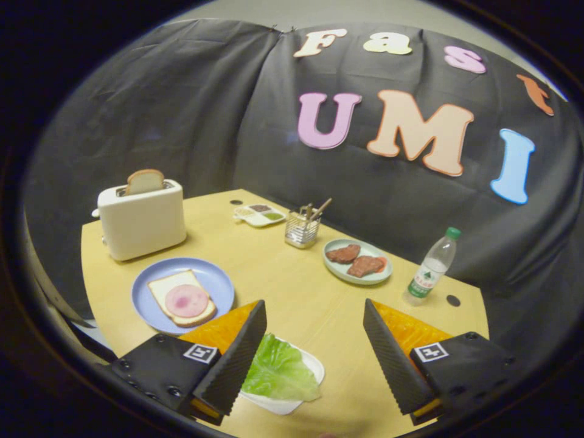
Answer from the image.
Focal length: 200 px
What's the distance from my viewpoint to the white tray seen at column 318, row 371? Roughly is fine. 0.21 meters.
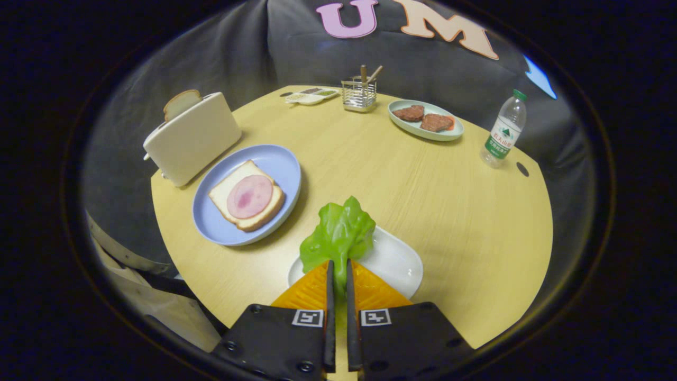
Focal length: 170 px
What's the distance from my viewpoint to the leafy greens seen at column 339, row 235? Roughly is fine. 0.15 meters.
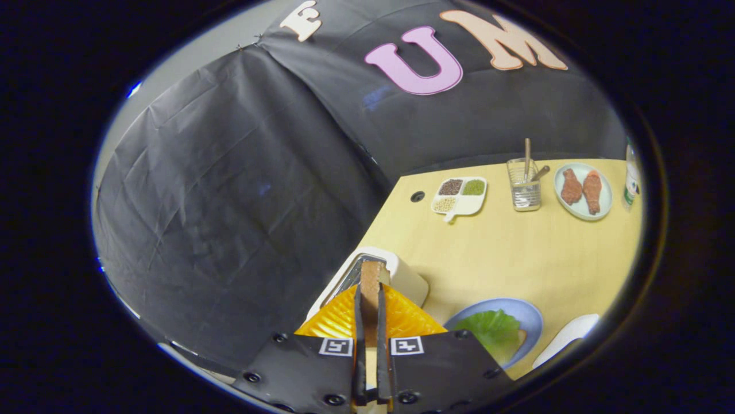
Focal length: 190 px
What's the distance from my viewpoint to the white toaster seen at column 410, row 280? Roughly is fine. 0.30 meters.
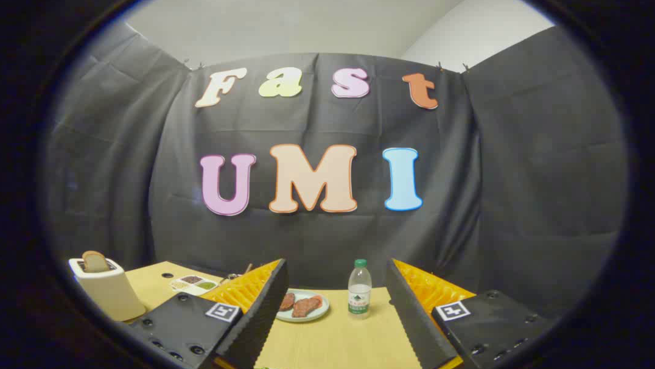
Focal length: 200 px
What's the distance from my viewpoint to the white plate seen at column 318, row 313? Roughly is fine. 0.45 meters.
